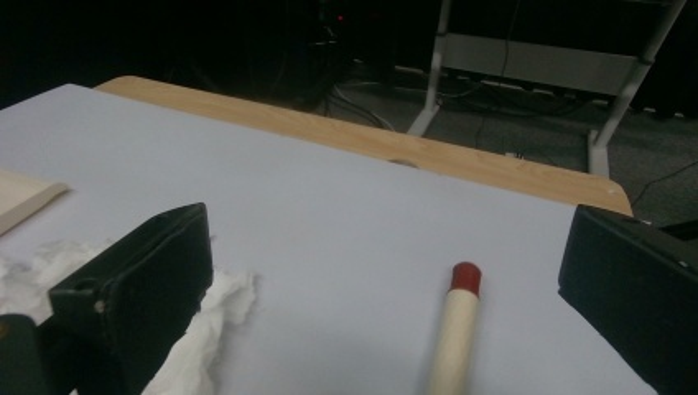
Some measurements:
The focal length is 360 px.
From the camera's point of view, how much farther is the spot at pixel column 397, row 109 than the spot at pixel column 310, row 288?
(A) 154.8 cm
(B) 102.1 cm
Answer: (A)
From the camera's point of view, how much farther is the spot at pixel column 209, row 144 than the brush handle located at column 455, row 328?
(A) 20.0 cm
(B) 9.3 cm
(C) 29.3 cm
(D) 13.6 cm
Answer: (A)
From the camera's point of view, how much farther is the spot at pixel column 40, row 163 than the spot at pixel column 237, row 369?
(A) 17.2 cm
(B) 9.5 cm
Answer: (A)
From the camera's point of view, how much farther is the spot at pixel column 501, row 140 than the spot at pixel column 140, row 201?
(A) 60.6 cm
(B) 124.5 cm
Answer: (B)
Determine the distance from the spot at pixel column 397, row 109 to the brush handle located at column 455, row 328.
(A) 308.4 cm
(B) 50.5 cm
(C) 168.7 cm
(D) 92.3 cm
Answer: (C)
